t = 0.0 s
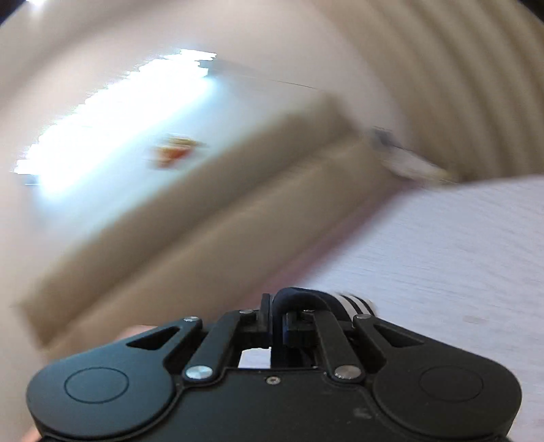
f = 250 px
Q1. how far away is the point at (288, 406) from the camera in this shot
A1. 0.045 m

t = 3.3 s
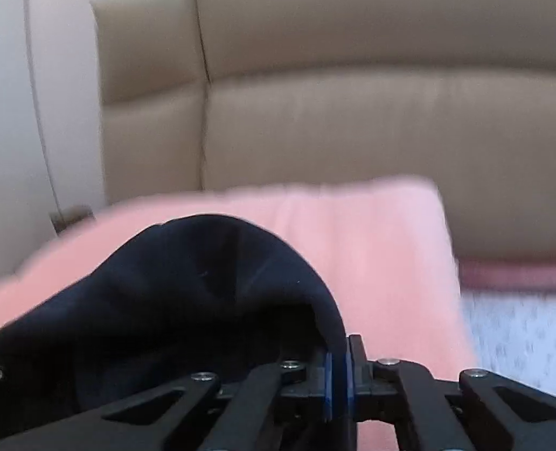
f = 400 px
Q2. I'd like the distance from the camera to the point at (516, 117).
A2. 0.498 m

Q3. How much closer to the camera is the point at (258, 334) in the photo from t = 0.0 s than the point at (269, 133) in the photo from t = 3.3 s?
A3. 0.551 m

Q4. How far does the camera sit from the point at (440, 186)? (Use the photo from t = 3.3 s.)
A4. 0.561 m

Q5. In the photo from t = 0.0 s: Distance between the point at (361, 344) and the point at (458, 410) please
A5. 0.045 m

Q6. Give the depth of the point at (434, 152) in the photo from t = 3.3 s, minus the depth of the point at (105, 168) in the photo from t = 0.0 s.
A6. -0.427 m

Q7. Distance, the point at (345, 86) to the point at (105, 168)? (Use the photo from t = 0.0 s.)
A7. 1.571 m

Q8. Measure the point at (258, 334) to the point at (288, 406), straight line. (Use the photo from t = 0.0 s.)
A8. 0.047 m

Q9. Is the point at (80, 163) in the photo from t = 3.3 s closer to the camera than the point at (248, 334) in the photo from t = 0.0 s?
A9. no

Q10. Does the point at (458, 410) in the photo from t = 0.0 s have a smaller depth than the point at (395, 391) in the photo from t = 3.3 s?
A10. yes

